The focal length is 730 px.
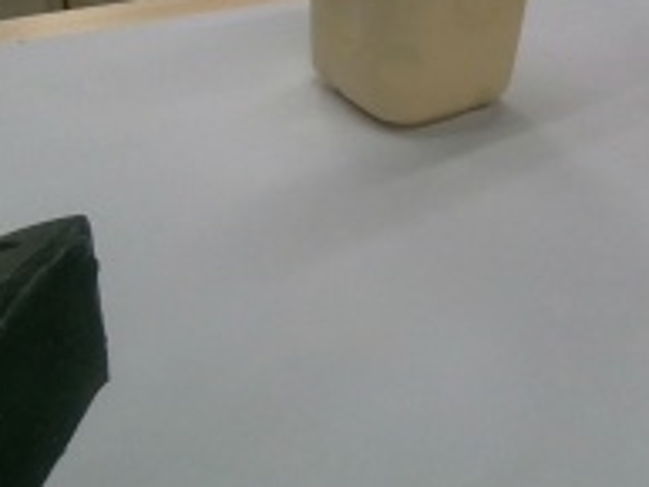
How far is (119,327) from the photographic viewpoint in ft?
0.743

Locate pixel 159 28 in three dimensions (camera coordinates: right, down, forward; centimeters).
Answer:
(-9.5, -12.5, 41.9)

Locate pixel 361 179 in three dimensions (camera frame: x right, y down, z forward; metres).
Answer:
(0.015, -0.026, 0.297)

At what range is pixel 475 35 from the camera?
31.3 cm

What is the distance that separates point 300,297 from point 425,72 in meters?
0.126

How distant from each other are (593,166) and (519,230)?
0.215 ft

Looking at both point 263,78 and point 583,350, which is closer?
point 583,350

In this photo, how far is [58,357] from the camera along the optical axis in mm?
82

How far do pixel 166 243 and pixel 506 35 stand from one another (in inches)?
7.07

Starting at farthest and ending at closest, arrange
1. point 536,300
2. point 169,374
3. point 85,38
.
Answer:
point 85,38, point 536,300, point 169,374

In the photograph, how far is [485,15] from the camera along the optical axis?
30.9cm

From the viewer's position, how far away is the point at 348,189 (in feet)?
0.954

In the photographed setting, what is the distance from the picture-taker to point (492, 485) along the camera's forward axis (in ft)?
0.607

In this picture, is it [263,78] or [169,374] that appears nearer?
[169,374]

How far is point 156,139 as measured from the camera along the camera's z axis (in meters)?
0.319

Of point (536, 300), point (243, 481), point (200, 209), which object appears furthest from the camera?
point (200, 209)

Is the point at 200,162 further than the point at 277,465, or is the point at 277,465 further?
the point at 200,162

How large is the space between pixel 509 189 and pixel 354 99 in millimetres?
86

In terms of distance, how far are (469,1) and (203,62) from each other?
15.2 centimetres

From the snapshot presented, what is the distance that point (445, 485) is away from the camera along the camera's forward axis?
185 mm

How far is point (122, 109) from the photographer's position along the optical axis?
1.116 feet

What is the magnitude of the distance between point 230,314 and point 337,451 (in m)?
0.061

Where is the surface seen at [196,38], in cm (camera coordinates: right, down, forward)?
(-7.2, -11.6, 40.9)
